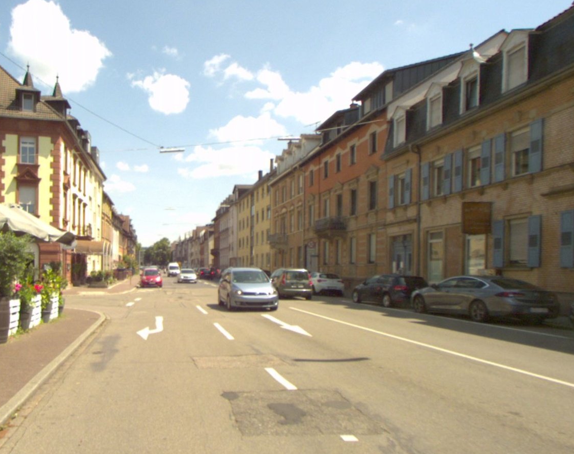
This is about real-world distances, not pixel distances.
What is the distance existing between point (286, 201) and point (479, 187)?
28.3 meters

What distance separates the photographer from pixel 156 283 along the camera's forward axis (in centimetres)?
3607

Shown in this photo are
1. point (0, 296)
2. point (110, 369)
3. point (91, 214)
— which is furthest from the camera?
point (91, 214)

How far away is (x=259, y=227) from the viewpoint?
6075 cm

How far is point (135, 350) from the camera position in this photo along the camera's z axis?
29.7 ft

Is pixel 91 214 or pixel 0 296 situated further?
pixel 91 214

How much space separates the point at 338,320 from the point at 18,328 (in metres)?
9.74

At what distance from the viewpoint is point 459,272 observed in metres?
23.5

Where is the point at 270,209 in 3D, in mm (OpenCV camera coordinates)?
(-2461, -1933, 54592)

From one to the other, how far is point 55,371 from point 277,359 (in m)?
3.93

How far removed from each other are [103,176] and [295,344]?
1803 inches

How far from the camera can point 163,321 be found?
13.9 m

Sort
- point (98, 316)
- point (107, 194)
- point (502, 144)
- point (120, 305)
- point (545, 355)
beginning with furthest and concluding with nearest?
point (107, 194)
point (502, 144)
point (120, 305)
point (98, 316)
point (545, 355)

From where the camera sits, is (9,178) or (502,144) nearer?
(502,144)

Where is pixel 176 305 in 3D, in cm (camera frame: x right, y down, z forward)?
(-477, 336, 1931)

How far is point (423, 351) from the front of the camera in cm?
1025

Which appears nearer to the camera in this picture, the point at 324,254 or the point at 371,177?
the point at 371,177

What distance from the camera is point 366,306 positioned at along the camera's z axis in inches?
884

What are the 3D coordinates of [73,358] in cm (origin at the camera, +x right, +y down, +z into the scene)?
(-405, 250, 799)

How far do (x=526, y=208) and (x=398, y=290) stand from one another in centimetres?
510

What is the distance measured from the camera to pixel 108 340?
1032 cm

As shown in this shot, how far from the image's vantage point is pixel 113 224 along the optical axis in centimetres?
6202

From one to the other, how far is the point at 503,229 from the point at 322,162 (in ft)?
67.8
